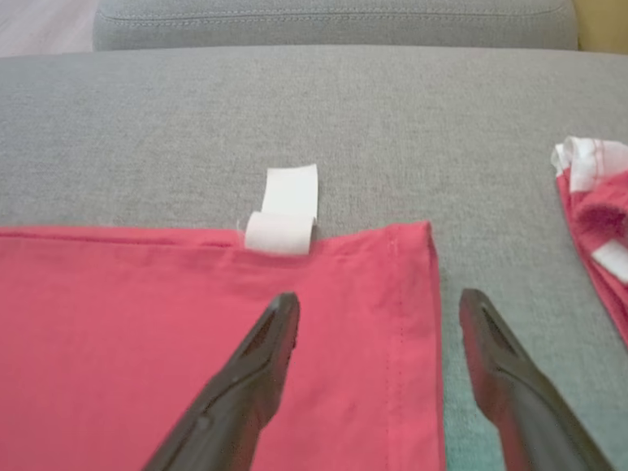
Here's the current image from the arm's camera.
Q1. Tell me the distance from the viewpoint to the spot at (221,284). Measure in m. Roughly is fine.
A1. Approx. 0.16 metres

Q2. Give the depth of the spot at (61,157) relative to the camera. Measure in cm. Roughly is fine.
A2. Approx. 23 centimetres

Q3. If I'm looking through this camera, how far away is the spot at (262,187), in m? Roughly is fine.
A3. Approx. 0.20 metres

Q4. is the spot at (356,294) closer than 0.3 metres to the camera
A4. Yes

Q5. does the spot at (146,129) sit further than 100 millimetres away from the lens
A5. Yes

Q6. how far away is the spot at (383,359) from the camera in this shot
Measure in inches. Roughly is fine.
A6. Approx. 5 inches

